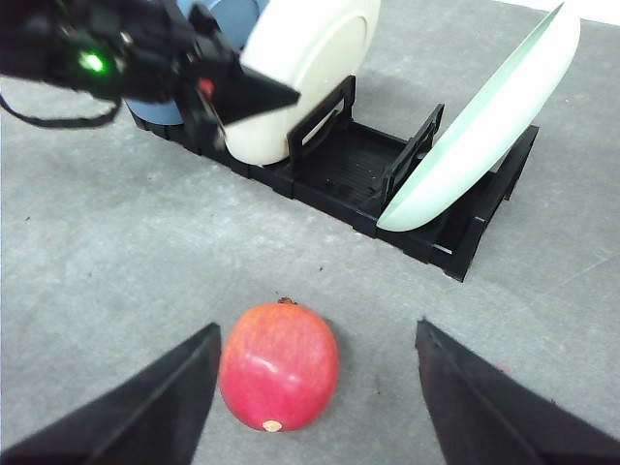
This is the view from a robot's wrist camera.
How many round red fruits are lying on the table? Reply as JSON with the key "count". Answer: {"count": 1}
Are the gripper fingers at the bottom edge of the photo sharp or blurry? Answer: Blurry, out of focus
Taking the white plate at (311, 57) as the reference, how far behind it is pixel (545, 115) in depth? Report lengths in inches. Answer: 6.5
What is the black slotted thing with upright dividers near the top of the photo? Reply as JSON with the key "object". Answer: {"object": "dish rack"}
